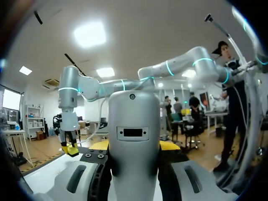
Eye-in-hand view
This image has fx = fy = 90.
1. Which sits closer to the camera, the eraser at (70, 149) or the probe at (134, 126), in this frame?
the probe
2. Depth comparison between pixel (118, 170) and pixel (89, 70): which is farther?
pixel (89, 70)
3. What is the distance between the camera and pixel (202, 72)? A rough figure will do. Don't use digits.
thirty-one centimetres
